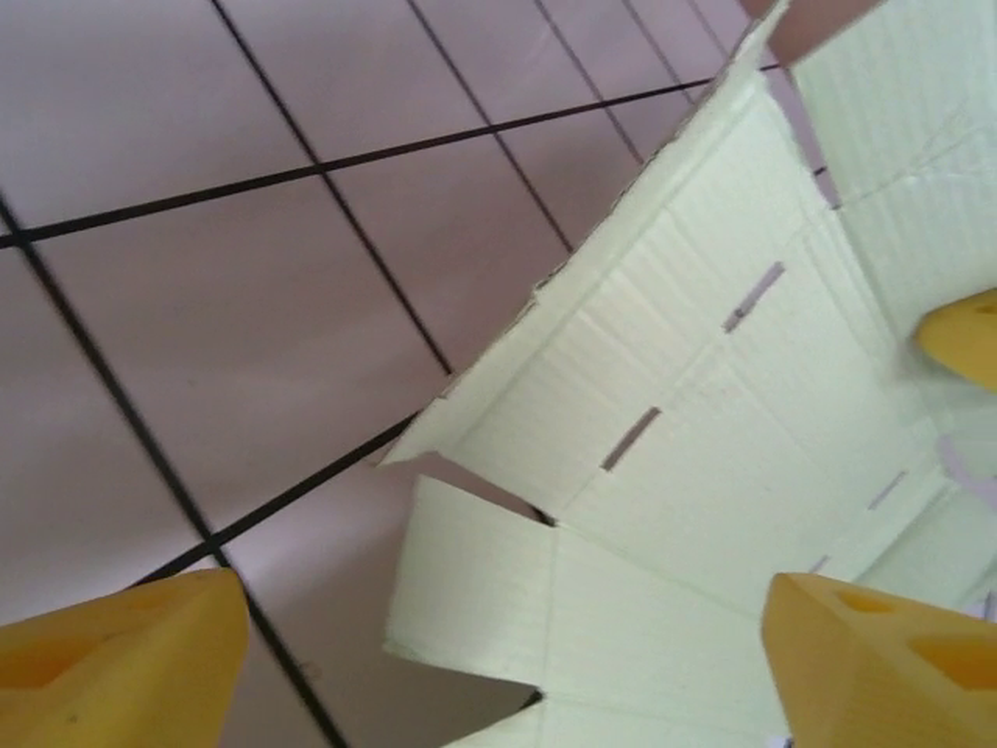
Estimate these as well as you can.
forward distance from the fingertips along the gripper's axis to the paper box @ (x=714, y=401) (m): 0.070
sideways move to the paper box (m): right: 0.054
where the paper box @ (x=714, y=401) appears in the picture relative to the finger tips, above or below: above
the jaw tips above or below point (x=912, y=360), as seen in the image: below
